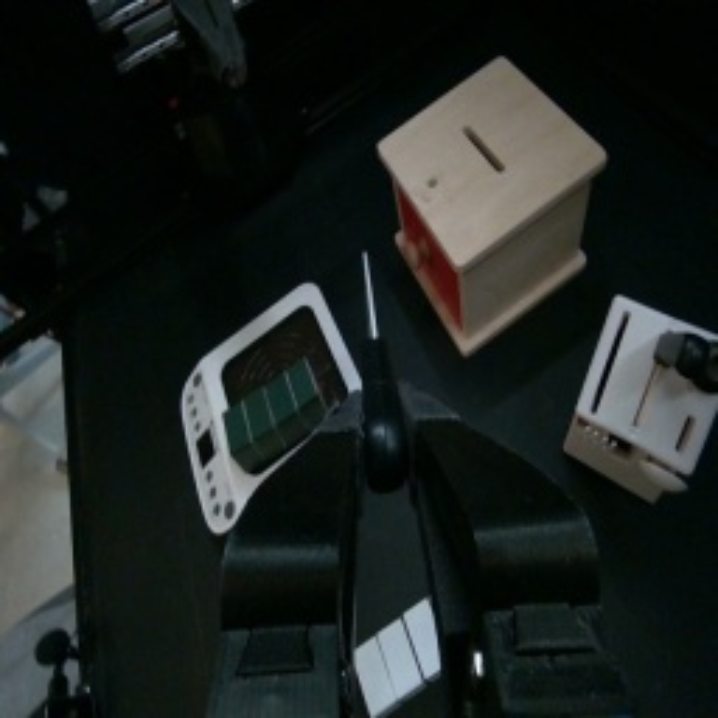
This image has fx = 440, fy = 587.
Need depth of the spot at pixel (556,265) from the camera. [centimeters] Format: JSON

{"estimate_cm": 43.8}

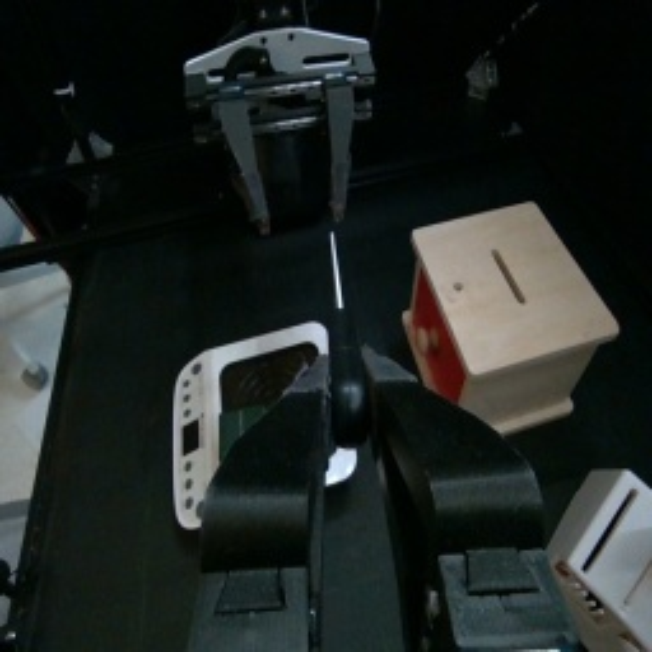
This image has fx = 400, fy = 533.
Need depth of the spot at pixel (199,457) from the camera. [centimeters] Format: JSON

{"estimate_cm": 41.3}

